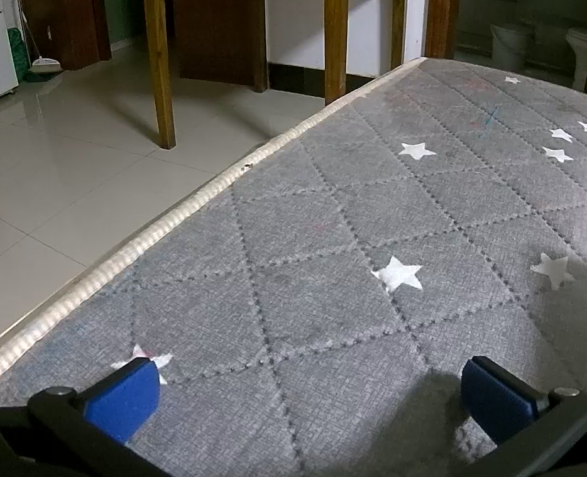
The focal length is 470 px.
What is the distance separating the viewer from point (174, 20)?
102.12 inches

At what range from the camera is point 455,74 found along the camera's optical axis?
0.423 metres

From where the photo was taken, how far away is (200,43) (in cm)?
237.4

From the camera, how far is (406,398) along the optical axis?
142mm

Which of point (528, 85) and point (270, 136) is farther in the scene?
point (270, 136)

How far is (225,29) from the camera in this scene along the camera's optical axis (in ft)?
7.347

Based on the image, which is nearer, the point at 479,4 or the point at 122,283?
the point at 122,283

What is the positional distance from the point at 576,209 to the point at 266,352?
19.1 cm

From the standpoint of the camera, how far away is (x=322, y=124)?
0.320 m

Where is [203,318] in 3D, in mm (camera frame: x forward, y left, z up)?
(174, 34, -30)

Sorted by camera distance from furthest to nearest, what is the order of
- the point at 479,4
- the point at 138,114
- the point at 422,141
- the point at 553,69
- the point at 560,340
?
the point at 479,4 → the point at 553,69 → the point at 138,114 → the point at 422,141 → the point at 560,340

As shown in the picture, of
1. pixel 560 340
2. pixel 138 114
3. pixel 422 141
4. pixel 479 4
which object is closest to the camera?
pixel 560 340

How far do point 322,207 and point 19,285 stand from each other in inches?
48.24

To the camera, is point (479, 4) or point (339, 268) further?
point (479, 4)

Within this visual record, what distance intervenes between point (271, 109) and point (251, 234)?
194.0 cm

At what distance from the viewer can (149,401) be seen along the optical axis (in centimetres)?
12.8

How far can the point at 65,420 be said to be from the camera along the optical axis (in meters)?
0.079

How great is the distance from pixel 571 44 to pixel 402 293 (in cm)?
294.0

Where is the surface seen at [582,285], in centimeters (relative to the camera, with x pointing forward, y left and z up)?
(18.0, -12.9, -2.0)

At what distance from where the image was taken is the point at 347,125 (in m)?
0.319

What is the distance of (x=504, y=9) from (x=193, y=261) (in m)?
3.619

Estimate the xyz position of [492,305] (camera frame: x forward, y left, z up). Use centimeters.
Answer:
(17.4, -8.0, -2.7)

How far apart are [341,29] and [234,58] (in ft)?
4.013
